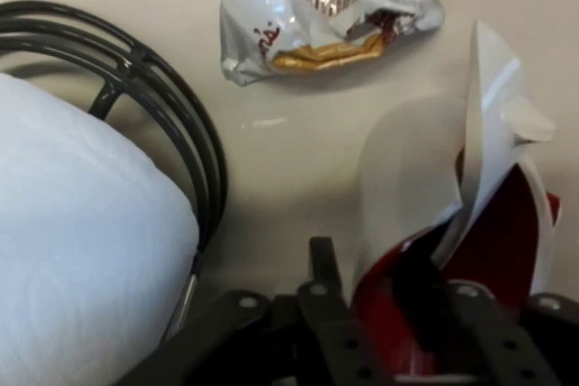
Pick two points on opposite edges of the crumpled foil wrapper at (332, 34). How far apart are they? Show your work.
Real size ≈ 7.9 cm
Opposite edges: (220, 34), (413, 34)
Apparent size = 413 − 220 = 193 px
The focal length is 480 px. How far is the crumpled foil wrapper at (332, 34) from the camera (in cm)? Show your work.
Depth = focal length × real size ÷ apparent size = 480 × 7.9 ÷ 193 = 19.6 cm
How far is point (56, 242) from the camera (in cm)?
14.6
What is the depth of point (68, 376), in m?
0.13
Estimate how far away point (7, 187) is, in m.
0.15
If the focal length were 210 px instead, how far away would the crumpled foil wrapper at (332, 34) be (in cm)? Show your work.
Depth = focal length × real size ÷ apparent size = 210 × 7.9 ÷ 193 = 8.6 cm
